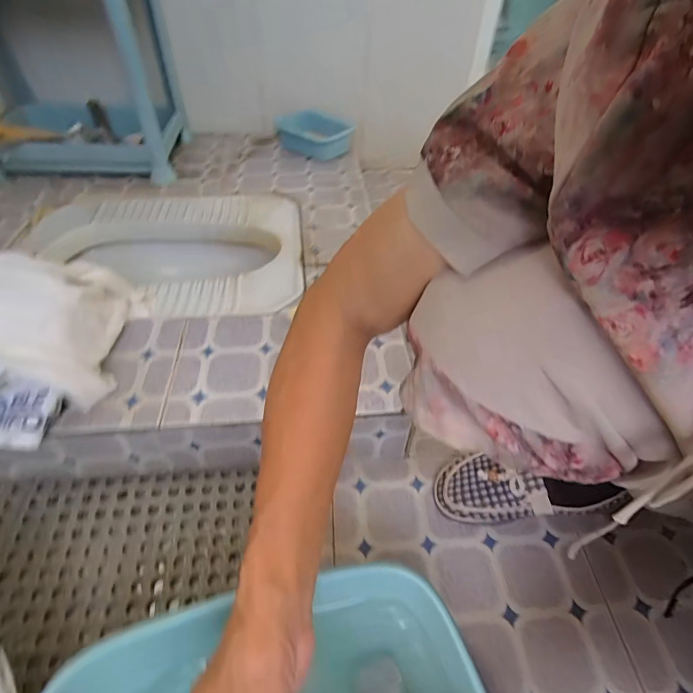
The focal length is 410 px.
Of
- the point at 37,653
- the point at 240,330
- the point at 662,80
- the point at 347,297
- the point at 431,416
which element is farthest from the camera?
the point at 240,330

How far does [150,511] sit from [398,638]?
0.311 m

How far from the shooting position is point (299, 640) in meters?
0.262

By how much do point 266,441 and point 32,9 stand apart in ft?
3.248

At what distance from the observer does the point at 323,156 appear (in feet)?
3.287

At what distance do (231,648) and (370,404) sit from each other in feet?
0.927

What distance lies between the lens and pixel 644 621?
44.5 cm

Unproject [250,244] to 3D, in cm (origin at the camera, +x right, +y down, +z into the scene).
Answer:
(-19.0, -20.2, 81.1)

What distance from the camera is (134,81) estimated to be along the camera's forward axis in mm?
886

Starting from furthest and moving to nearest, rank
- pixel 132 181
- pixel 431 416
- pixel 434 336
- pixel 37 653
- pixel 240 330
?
pixel 132 181
pixel 240 330
pixel 37 653
pixel 431 416
pixel 434 336

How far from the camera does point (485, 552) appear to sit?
486mm

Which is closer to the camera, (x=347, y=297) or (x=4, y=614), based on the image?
(x=347, y=297)

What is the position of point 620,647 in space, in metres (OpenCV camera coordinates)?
(0.285, 0.313, 0.427)

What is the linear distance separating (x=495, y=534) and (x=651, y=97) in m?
0.489

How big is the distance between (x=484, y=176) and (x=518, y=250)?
0.127 ft

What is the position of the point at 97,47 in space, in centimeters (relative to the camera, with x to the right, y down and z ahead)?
(-48.8, -58.7, 80.7)

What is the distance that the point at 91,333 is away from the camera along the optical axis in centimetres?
50.0

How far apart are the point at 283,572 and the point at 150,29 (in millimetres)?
1233

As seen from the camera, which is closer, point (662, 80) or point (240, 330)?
point (662, 80)

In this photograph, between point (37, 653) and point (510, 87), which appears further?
point (37, 653)

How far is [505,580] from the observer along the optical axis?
46.6 centimetres

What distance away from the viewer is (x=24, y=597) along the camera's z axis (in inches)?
16.97

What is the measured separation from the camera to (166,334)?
563 millimetres
